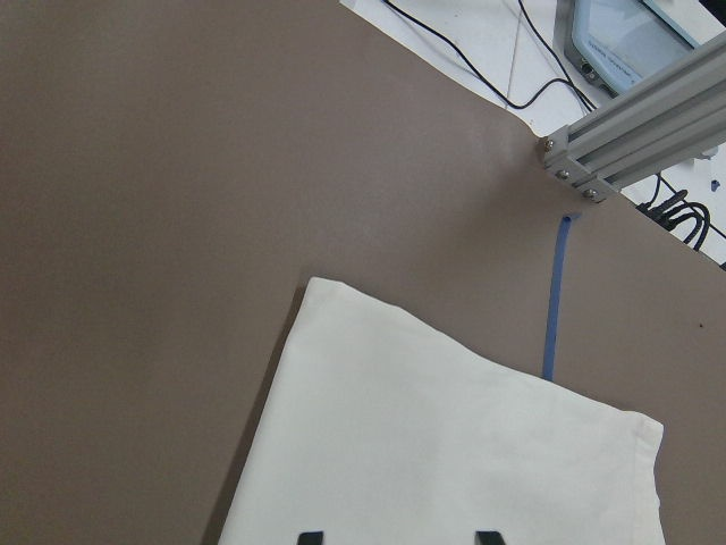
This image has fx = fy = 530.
Need depth of the spot at <567, 166> from the camera. Tell me briefly. -> Along the camera's viewing axis, the spot at <567, 166> is 41.1cm out.
Need depth of the spot at <222, 84> from the camera. Tell me briefly. -> Along the camera's viewing axis, the spot at <222, 84> is 29.9cm out.
Need depth of the spot at <323, 518> from the camera. Tell me briefly. -> Along the camera's viewing axis, the spot at <323, 518> is 25.9cm out.
Need depth of the spot at <521, 161> from the camera. Tell me briefly. -> Along the camera's viewing axis, the spot at <521, 161> is 41.3cm out.
Need depth of the spot at <336, 439> from the camera. Tell me briefly. -> Along the camera's viewing axis, the spot at <336, 439> is 27.4cm out.
Need depth of the spot at <619, 65> from the camera. Tell me briefly. -> Along the camera's viewing axis, the spot at <619, 65> is 70.9cm out.
Give me the range from the camera to the spot at <461, 177>. Tell me briefly. -> The camera is separated from the spot at <461, 177> by 37.6cm.
Give an estimate of the distance between the spot at <222, 84> and the spot at <521, 161>. Tell me briefly. -> The distance separating the spot at <222, 84> and the spot at <521, 161> is roughly 23.4cm.
